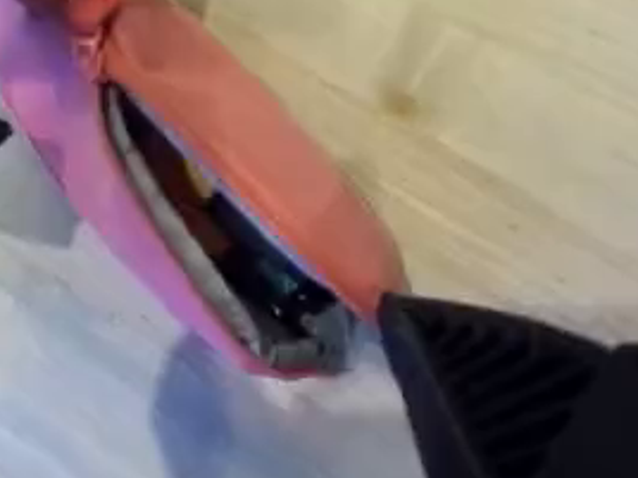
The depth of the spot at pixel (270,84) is 38.0cm.
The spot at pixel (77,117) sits 31.1cm from the camera.
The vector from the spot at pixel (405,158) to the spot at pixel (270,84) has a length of 6.6cm.
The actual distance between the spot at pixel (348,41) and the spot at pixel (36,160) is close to 14.9cm.
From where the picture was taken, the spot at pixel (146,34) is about 30.1cm away.
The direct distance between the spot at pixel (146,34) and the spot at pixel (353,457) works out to 18.9cm.
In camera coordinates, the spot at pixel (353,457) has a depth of 36.4cm.
